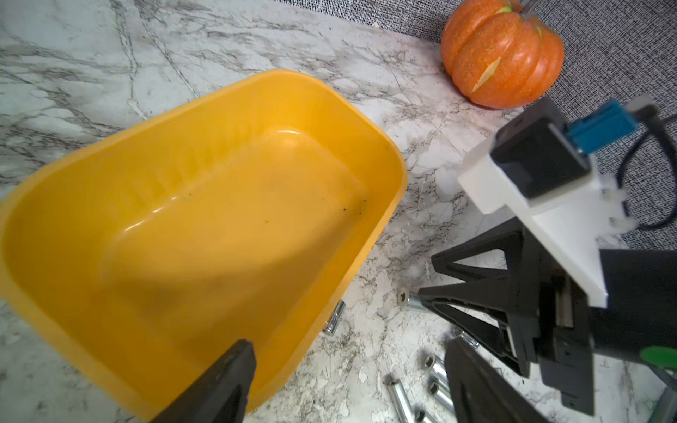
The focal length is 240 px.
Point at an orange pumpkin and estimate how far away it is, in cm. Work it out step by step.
Pixel: (501, 50)
Edge pixels: (451, 16), (544, 92)
Apparent span = √((544 - 451)² + (92 - 16)²) = 120 px
True span ≈ 20.2 cm
Depth = focal length × true span / apparent span = 240 × 20.2 / 120 = 40.4 cm
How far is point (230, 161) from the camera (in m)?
0.216
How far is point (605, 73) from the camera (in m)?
0.467
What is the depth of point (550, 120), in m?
0.093
